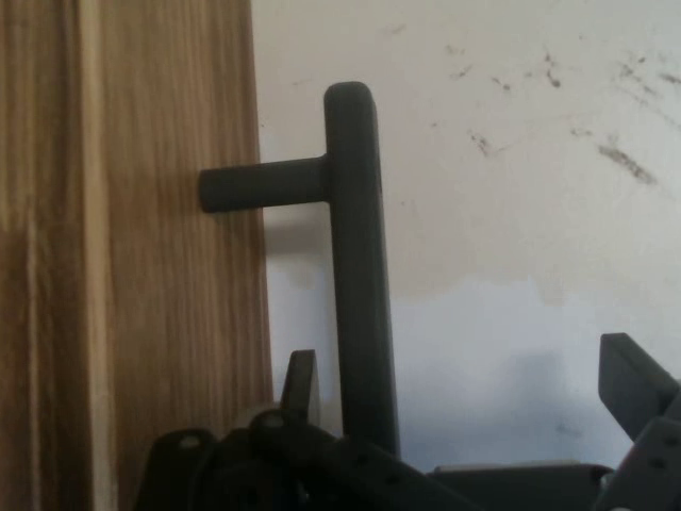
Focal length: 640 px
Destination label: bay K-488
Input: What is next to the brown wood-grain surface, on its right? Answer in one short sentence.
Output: A scuffed, pale wall-like surface is to the right of the wood.
Input: Does the point at [256, 145] fall at a range of less than 8 in from the camera? (yes/no)
Output: No.
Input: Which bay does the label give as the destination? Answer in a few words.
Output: Bay K-488
Input: Are the camera and the bar at pixel [355, 266] more than 3.6 in apart? (yes/no)
Output: Yes.
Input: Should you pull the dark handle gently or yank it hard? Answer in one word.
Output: Gently
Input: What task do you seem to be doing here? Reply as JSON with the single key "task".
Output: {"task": "reaching for a door handle"}
